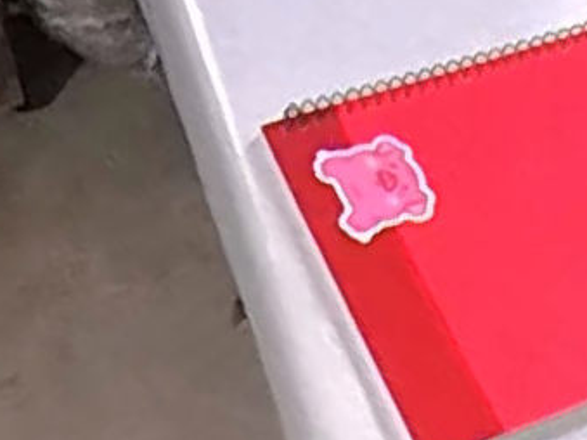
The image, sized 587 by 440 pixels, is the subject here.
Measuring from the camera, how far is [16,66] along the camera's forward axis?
145.3 cm

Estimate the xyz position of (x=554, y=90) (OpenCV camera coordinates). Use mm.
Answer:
(103, -51, 488)

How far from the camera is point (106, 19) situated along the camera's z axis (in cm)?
141.4

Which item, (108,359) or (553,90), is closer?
(553,90)

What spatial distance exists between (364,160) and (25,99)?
3.468ft

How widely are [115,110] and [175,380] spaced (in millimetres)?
338

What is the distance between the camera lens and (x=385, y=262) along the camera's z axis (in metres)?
0.45

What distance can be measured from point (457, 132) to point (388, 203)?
0.143 feet

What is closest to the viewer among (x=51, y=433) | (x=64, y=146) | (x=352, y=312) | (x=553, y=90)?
(x=352, y=312)

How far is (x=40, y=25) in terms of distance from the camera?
1429 mm

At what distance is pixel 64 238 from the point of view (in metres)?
1.38

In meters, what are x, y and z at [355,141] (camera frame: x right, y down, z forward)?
(0.024, -0.030, 0.473)

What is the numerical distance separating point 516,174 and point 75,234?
0.97 m

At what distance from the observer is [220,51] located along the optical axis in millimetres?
511

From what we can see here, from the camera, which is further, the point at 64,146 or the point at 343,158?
the point at 64,146

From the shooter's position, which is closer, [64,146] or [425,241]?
[425,241]

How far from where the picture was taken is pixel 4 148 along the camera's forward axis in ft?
4.72

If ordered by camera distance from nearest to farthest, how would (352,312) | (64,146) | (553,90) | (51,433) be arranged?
(352,312) < (553,90) < (51,433) < (64,146)

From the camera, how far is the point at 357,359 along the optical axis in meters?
0.42

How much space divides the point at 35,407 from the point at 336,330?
908mm

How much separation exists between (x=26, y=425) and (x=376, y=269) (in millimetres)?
898

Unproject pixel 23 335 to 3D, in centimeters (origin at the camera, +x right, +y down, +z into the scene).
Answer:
(-27.8, 11.9, 132.0)

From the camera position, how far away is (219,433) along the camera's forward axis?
1.26 m
